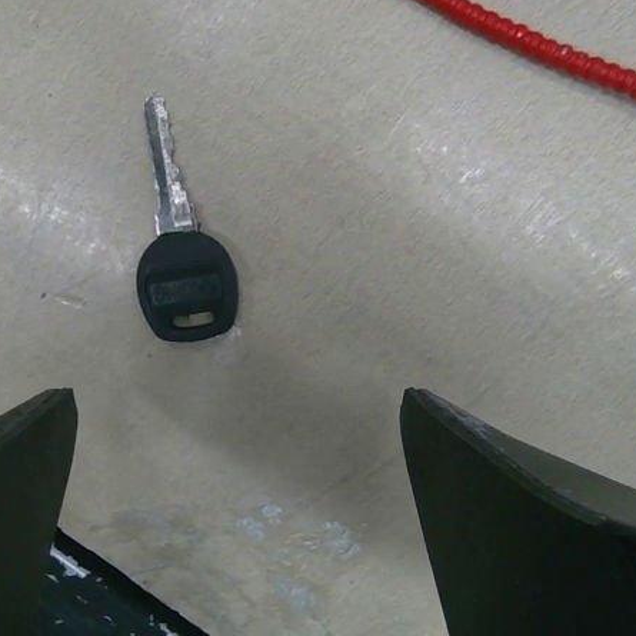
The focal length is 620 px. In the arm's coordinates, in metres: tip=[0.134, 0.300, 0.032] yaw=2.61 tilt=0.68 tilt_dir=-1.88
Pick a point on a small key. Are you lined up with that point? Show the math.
Small key: at (185, 270)
Spot straight below the gripper: (251, 385)
Offset right in the picture: about -0.016 m
Offset up in the picture: about 0.033 m
Picture right, in the arm's axes = (cos(yaw), sin(yaw)) = (cos(2.61), sin(2.61)) = (-0.862, 0.507)
Picture up, in the arm's axes = (-sin(yaw), cos(yaw)) = (-0.507, -0.862)
Move = offset right * picture right + offset up * picture up = -0.016 * (-0.862, 0.507) + 0.033 * (-0.507, -0.862) = (-0.003, -0.037) m
New position = tip + move = (0.134, 0.300) + (-0.003, -0.037) = (0.131, 0.263) m
Distance to move = sqrt((-0.003)^2 + (-0.037)^2) = 0.037 m
Lined up (within 0.02 m)? 0.037 >= 0.02, so no
